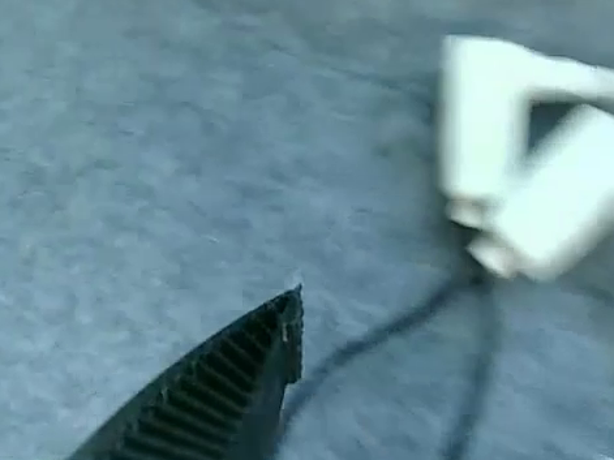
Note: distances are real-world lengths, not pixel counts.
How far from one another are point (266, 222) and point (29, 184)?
0.366 feet

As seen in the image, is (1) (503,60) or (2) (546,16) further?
(2) (546,16)

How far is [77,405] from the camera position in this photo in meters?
0.249

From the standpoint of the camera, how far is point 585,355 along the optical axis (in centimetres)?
19.3

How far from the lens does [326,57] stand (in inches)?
8.86

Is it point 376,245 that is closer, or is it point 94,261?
point 376,245

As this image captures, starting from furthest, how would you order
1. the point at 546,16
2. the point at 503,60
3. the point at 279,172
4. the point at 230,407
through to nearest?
the point at 279,172
the point at 546,16
the point at 503,60
the point at 230,407

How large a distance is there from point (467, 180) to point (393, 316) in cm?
5.9

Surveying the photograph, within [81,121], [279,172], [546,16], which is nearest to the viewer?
[546,16]

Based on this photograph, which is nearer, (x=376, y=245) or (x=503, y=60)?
(x=503, y=60)

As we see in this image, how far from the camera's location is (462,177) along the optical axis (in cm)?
18.2

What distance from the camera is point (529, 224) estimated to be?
17.2cm

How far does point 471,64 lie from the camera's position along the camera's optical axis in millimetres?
184

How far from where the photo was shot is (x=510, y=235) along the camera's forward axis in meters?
0.173

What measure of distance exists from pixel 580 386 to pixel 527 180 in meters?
0.073

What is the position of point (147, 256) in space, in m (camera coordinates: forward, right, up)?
(0.243, -0.065, -0.011)

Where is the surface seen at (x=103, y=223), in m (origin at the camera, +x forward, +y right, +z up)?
(0.250, -0.085, 0.003)

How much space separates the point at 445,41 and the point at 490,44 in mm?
30

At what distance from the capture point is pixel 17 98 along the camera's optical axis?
0.265m

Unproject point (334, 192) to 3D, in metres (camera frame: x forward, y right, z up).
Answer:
(0.222, 0.010, 0.014)

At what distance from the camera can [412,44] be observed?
0.216 metres

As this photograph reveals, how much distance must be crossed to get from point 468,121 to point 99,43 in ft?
0.535

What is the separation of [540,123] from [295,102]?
9.0cm
